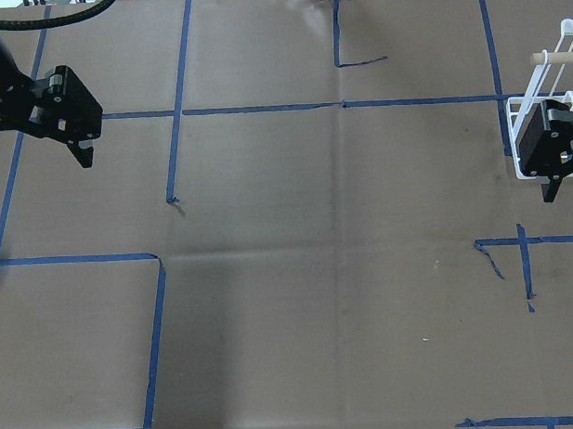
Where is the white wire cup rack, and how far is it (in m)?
(564, 77), 0.975 m
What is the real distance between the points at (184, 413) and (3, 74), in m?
0.478
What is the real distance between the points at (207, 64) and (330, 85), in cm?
20.2
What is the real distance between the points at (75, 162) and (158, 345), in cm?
32.9
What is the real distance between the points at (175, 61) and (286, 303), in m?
0.454
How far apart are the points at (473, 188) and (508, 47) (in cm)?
25.7
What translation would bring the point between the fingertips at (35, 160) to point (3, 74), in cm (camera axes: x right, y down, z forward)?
3.0, -4.1, -11.8
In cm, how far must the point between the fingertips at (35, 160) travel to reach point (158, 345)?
34.2
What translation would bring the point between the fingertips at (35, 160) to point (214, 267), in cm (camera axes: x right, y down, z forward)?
10.2, 9.8, 31.8
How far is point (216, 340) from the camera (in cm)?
84.2
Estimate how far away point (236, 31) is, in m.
1.053
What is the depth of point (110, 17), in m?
1.089
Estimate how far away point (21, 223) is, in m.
0.931
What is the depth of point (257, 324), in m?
0.845
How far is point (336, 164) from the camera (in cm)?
94.2
